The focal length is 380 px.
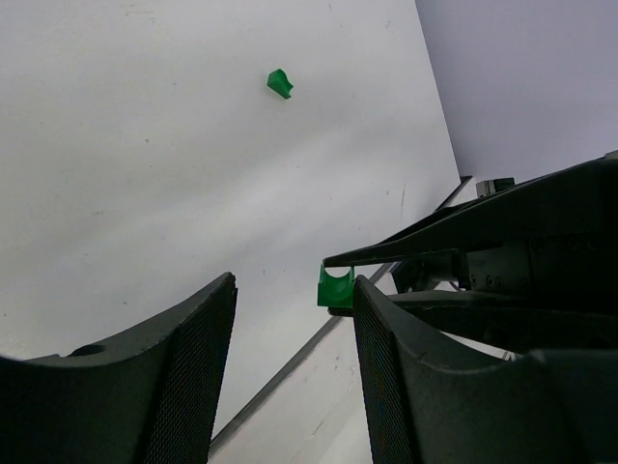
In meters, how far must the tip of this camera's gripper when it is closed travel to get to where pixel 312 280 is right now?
0.327

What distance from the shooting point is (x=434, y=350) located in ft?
0.249

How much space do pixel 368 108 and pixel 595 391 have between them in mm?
582

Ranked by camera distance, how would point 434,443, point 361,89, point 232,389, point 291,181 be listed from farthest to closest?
point 361,89, point 291,181, point 232,389, point 434,443

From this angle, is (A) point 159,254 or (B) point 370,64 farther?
(B) point 370,64

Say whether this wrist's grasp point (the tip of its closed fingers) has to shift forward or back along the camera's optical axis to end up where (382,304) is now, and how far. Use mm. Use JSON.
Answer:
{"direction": "back", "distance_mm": 41}

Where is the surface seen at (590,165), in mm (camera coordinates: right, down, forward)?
(81, -20, 107)

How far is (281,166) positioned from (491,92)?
0.511 metres

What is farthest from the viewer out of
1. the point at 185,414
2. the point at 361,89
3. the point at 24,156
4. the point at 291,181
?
the point at 361,89

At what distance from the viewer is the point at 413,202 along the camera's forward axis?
0.654 metres

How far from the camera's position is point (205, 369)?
10.9 cm

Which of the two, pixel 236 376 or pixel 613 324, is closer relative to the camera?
pixel 613 324

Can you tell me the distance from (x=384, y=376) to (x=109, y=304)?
0.286 metres

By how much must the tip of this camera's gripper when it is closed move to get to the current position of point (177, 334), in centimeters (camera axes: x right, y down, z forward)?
(-2.4, 0.6, -6.2)

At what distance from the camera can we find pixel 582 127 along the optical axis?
660mm

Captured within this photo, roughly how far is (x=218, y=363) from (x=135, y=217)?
240mm

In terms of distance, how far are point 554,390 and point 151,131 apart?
360 mm

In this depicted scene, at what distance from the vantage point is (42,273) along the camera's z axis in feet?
0.904

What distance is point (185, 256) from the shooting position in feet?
1.169

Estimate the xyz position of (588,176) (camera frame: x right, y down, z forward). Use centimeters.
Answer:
(8.1, -1.7, 10.8)

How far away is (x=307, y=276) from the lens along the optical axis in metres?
0.467

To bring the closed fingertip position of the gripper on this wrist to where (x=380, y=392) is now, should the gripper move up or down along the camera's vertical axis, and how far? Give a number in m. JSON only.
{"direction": "down", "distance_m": 0.021}

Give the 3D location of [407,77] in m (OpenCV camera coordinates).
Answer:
(0.176, -0.275, 0.661)

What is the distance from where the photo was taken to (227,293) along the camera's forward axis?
0.136m

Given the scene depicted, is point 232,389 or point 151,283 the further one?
point 232,389

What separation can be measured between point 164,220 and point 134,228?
28mm

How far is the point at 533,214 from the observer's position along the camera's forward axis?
12.3 cm
